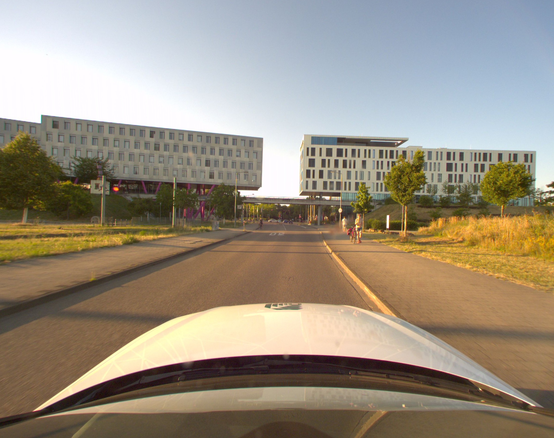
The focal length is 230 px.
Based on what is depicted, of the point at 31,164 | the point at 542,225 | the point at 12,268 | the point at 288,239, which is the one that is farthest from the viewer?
the point at 31,164

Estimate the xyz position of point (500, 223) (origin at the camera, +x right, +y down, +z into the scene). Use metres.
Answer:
(12.26, 0.25, 12.17)

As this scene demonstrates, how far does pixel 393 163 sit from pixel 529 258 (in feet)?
25.1

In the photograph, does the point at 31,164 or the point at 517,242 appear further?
the point at 31,164

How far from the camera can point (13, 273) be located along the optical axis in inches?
229

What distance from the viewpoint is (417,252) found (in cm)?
944

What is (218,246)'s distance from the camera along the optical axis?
1323cm

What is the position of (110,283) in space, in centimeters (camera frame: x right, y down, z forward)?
(-419, 160, 576)

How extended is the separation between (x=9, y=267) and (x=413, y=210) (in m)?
45.8

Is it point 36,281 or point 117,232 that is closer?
point 36,281

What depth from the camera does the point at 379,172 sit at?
70505 millimetres

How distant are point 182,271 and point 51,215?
5003 centimetres

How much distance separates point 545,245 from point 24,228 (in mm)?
36546

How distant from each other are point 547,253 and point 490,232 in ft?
12.0

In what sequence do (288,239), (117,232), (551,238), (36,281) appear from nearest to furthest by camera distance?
(36,281) < (551,238) < (288,239) < (117,232)

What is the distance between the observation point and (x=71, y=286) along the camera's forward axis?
4959 millimetres

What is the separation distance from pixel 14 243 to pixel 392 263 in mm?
18035

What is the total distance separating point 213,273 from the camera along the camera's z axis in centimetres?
659

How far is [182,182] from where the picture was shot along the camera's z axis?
6972cm

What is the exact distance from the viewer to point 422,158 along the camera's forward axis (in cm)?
1301

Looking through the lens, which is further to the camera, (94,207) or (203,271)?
(94,207)

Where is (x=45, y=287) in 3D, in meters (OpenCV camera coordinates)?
(-4.93, 1.45, 4.90)

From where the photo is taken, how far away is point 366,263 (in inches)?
292
